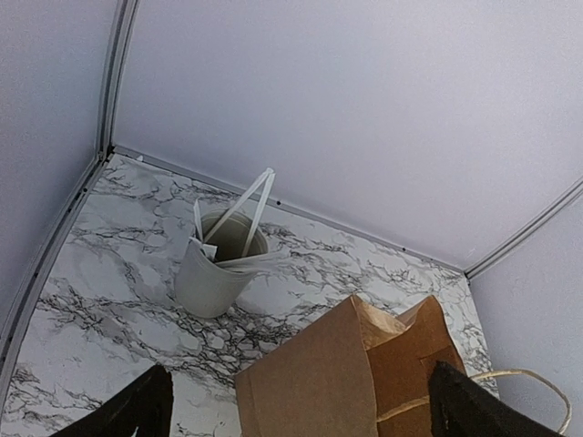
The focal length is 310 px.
sensor-to-point at <351, 378> distance (cm): 20.5
sensor-to-point at <308, 124> distance (cm): 59.1
sensor-to-point at <453, 282> distance (cm): 89.4
